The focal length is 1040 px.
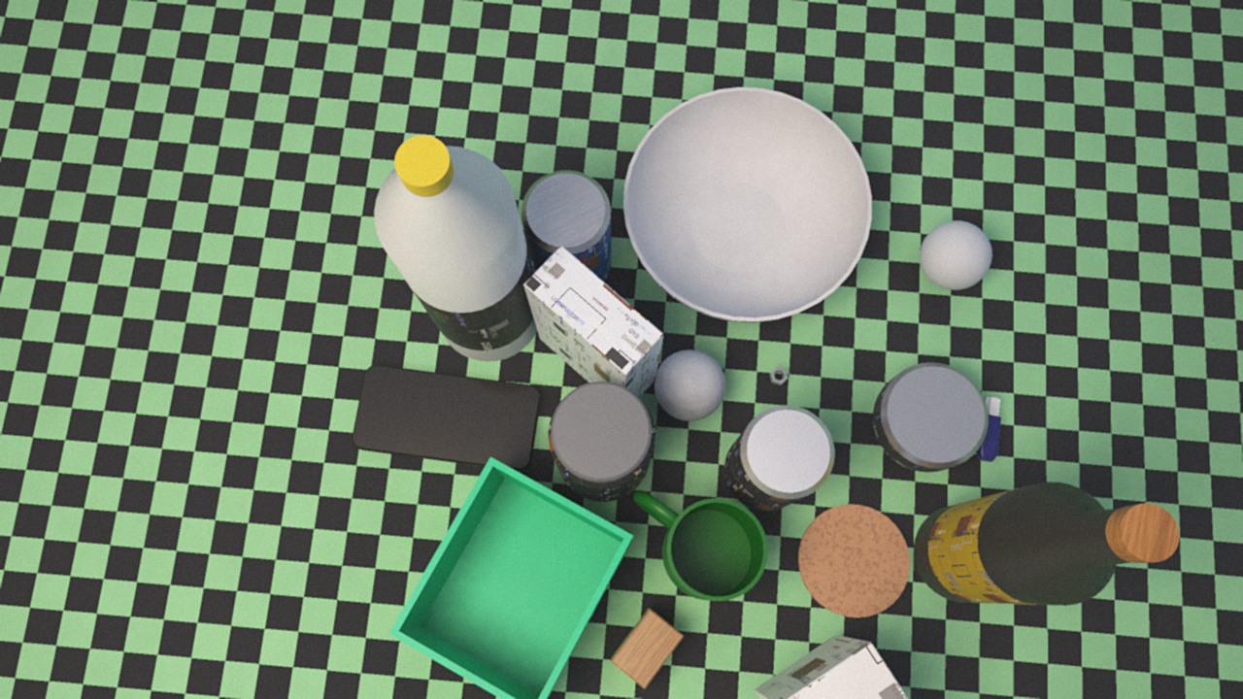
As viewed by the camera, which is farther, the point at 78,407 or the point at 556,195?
the point at 78,407

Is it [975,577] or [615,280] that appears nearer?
[975,577]

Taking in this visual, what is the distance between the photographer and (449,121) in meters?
0.910

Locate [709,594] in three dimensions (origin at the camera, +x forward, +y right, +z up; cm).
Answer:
(81.6, 6.9, -19.3)

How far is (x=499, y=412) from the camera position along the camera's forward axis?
0.844 metres

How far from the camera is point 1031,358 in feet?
2.836

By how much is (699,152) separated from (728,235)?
0.246 ft

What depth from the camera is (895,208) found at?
0.894 m

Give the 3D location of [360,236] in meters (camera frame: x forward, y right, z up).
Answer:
(0.886, -0.222, 0.097)

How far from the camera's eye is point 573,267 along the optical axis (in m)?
0.715

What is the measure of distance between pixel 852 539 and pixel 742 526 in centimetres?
8.8

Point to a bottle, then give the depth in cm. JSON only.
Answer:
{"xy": [1037, 546], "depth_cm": 61.7}

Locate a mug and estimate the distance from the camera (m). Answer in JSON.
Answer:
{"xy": [710, 547], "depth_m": 0.824}

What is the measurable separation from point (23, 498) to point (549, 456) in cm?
42.3

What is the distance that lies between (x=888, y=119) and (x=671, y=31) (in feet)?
0.682

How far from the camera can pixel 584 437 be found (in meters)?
0.709

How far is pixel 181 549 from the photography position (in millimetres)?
826

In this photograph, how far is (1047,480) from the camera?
2.761 ft

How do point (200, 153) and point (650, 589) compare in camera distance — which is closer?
point (650, 589)
